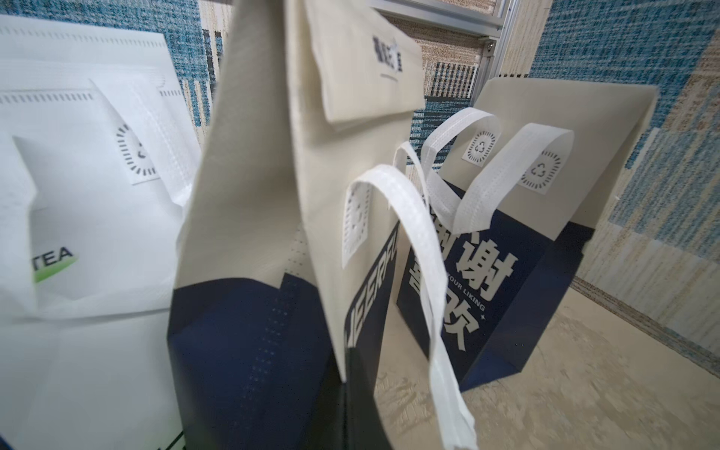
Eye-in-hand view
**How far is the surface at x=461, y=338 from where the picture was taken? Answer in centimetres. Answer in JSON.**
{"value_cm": 24.9}

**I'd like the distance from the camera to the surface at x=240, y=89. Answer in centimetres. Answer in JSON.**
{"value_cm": 6.0}

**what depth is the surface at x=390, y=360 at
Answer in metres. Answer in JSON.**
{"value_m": 0.291}

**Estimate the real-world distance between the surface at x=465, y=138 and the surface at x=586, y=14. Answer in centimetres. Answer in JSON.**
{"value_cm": 43.1}

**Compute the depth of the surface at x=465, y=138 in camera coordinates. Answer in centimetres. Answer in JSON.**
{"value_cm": 24.7}

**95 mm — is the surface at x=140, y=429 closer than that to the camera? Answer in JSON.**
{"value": false}

